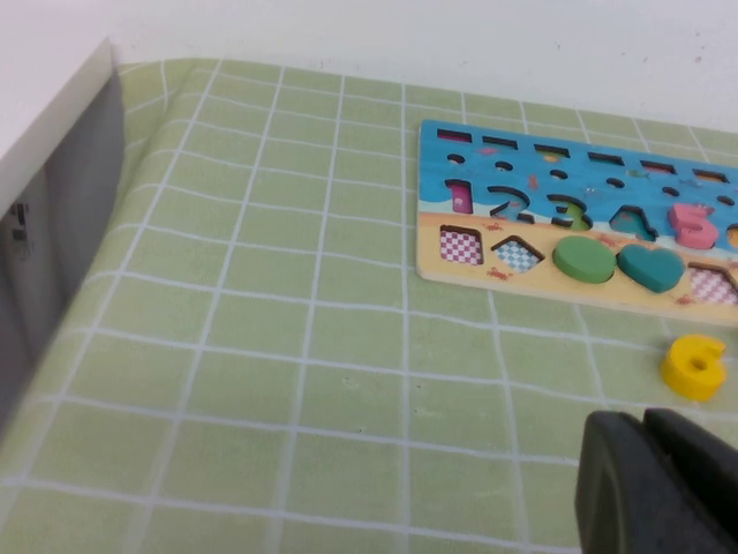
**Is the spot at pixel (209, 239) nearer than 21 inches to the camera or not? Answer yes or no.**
Yes.

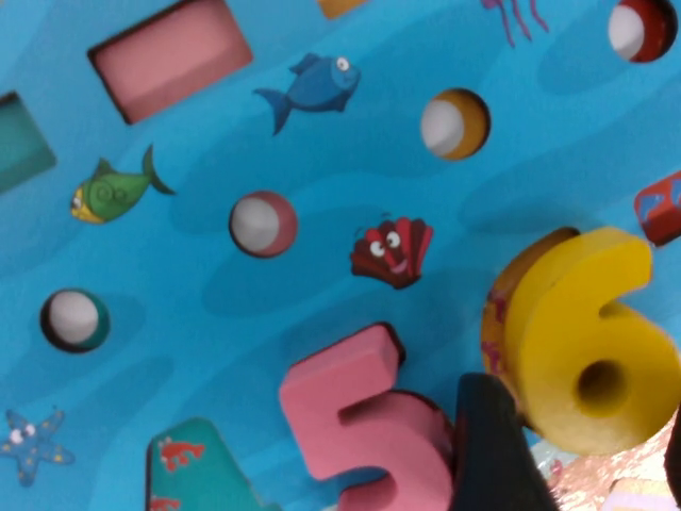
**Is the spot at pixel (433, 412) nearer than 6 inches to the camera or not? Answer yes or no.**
Yes.

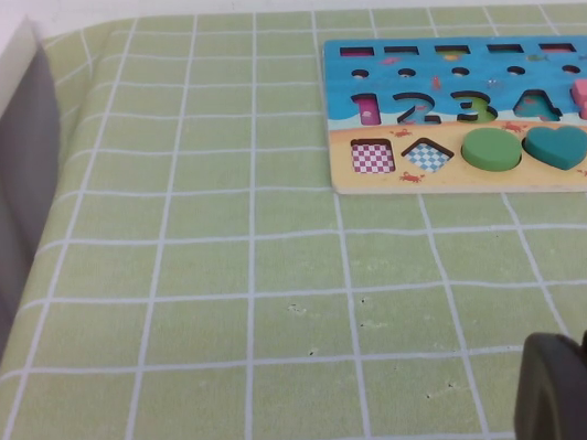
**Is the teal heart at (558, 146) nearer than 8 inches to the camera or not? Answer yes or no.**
No.

